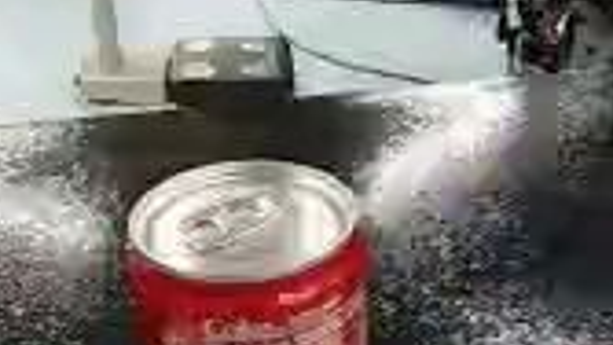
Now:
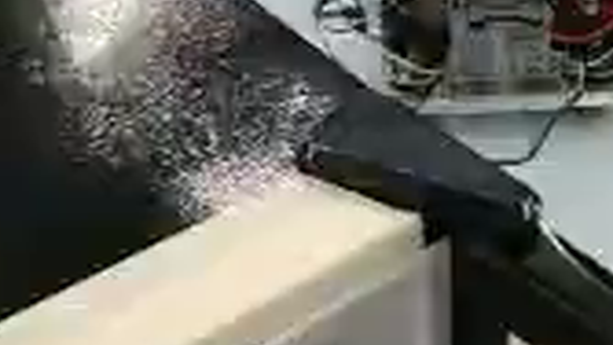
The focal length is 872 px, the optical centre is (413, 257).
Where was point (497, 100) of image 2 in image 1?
out of view
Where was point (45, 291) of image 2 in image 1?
out of view
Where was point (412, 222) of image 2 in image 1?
out of view
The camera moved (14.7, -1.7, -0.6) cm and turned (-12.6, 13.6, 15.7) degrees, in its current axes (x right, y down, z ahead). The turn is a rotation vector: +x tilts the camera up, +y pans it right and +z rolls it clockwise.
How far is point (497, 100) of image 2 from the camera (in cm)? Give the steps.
Match in image 1: out of view, so can't triangulate
Depth by eye ≈ 154.5 cm
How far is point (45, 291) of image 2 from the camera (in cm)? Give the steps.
Match in image 1: out of view, so can't triangulate
Depth by eye ≈ 30.6 cm
